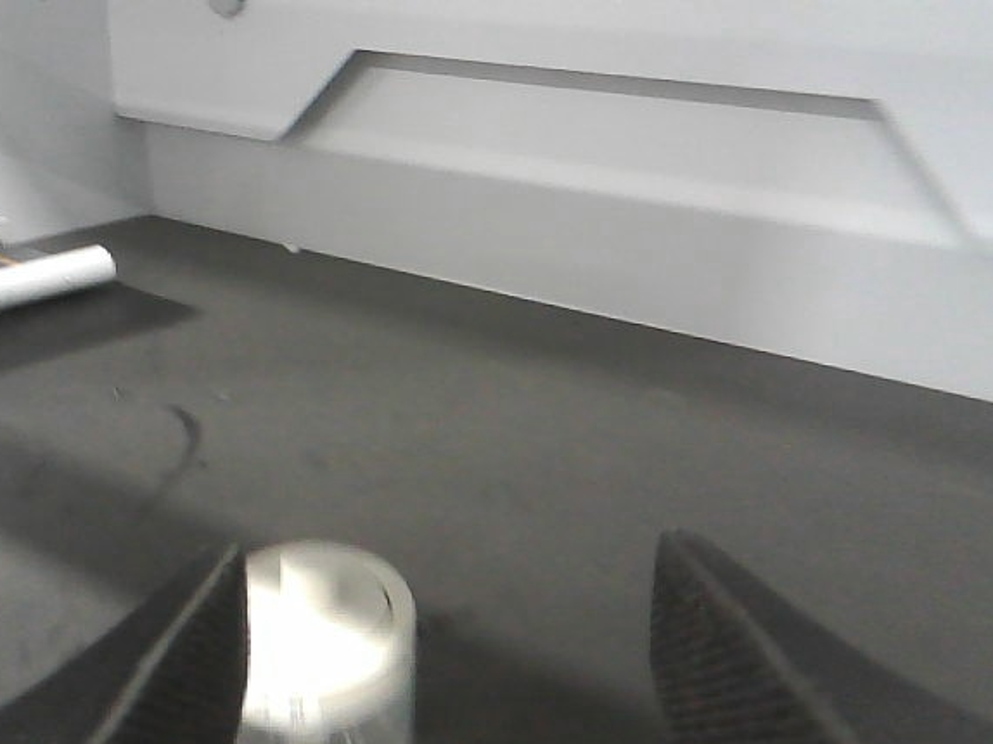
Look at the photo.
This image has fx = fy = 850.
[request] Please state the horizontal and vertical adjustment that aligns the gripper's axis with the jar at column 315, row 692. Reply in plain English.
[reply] Move 4 cm left and 14 cm down to align with the jar at column 315, row 692.
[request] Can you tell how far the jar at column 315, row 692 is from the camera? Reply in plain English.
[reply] It's 30 cm away.
